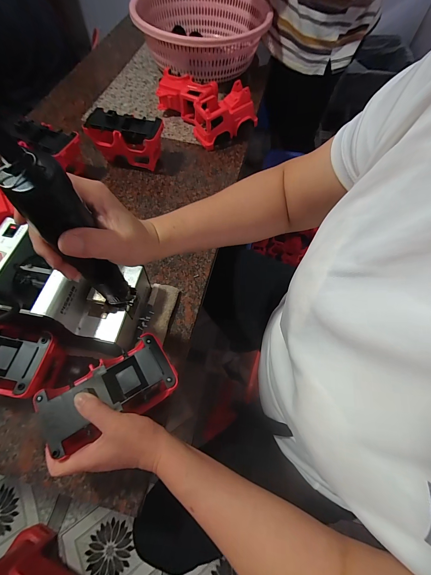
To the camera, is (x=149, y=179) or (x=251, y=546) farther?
(x=149, y=179)

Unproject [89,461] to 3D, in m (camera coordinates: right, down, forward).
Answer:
(-0.131, 0.182, 0.276)

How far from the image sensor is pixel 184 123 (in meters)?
0.710

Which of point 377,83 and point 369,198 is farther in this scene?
point 377,83

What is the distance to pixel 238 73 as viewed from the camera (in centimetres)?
79.8

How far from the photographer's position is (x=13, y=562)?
25.49 inches

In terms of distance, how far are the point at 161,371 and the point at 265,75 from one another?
1060 mm

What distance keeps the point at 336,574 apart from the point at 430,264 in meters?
0.256

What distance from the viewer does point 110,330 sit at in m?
0.352

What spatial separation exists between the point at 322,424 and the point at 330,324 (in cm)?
6.8

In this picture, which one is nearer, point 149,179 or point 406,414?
point 406,414

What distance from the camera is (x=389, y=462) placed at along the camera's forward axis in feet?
0.478

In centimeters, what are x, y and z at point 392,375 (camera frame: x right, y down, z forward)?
(10.4, 5.1, 15.5)

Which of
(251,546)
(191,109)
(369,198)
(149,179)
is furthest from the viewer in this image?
(191,109)

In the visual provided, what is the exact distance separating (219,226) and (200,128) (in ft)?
1.534

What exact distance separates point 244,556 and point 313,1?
105.5 centimetres

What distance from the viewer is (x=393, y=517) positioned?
0.472 ft

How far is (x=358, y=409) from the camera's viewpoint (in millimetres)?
163

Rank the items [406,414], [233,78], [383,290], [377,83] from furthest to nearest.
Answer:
1. [377,83]
2. [233,78]
3. [383,290]
4. [406,414]

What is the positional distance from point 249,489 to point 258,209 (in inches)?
12.24

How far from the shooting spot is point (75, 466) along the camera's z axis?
27.6 cm

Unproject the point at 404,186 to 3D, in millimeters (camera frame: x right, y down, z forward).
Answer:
(125, -66, 175)

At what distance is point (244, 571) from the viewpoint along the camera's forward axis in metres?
0.238
